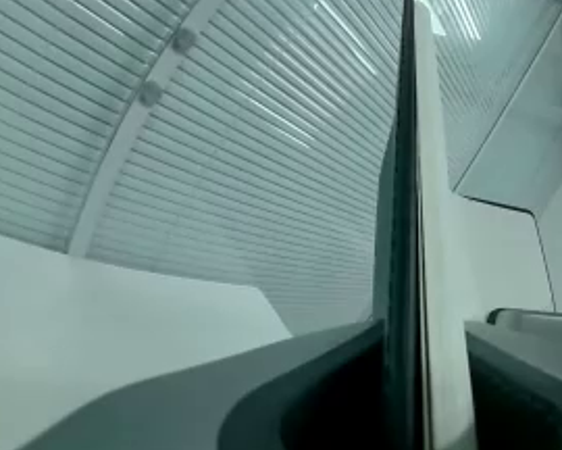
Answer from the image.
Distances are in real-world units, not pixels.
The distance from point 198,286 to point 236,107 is 46.2 centimeters.
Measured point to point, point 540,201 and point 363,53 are 286.7 centimeters apart.
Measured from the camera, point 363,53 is 75.2 centimeters away.
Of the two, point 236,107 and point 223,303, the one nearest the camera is point 236,107.
